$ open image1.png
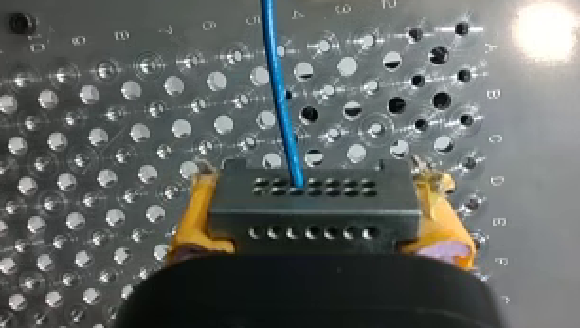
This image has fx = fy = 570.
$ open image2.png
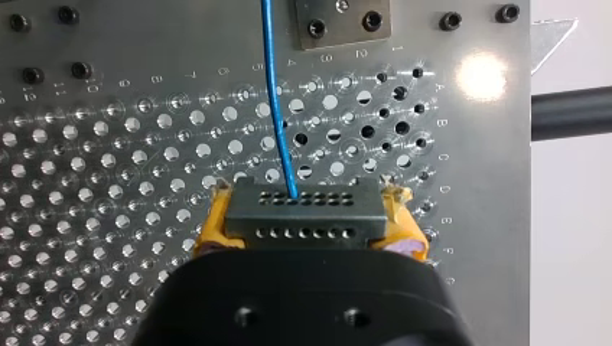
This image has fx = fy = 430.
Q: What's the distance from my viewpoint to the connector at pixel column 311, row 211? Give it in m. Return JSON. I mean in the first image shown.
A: {"value_m": 0.113}
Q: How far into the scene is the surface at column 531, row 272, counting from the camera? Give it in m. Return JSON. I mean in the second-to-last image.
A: {"value_m": 0.290}
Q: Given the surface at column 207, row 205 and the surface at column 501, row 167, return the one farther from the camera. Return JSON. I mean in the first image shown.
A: {"value": "surface at column 501, row 167"}
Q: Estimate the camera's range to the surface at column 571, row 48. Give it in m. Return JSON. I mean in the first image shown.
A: {"value_m": 0.263}
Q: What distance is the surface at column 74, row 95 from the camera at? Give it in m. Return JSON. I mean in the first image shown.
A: {"value_m": 0.277}
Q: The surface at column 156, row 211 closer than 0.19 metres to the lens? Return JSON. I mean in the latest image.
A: {"value": false}
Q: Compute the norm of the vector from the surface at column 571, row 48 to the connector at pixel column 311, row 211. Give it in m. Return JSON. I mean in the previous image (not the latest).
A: {"value_m": 0.207}
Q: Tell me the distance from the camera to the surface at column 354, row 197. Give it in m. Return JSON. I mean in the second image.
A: {"value_m": 0.120}
